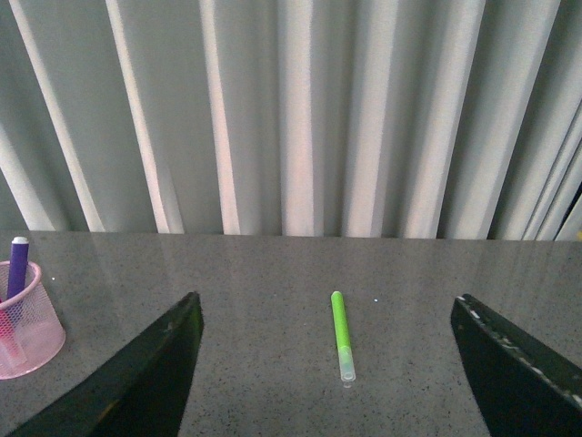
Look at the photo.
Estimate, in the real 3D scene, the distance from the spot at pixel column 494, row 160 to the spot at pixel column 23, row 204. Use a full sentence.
The direct distance between the spot at pixel column 494, row 160 and the spot at pixel column 23, row 204 works out to 82.1cm.
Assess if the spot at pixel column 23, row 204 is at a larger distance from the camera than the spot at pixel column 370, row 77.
Yes
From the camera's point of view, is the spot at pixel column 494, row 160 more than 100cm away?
No
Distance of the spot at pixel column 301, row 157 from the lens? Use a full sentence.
The camera is separated from the spot at pixel column 301, row 157 by 59.3cm.
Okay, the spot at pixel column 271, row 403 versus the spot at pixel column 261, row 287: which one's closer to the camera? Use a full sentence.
Looking at the spot at pixel column 271, row 403 and the spot at pixel column 261, row 287, what sits nearer the lens is the spot at pixel column 271, row 403.
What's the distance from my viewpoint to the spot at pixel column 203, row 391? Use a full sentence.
The spot at pixel column 203, row 391 sits 38.4cm from the camera.
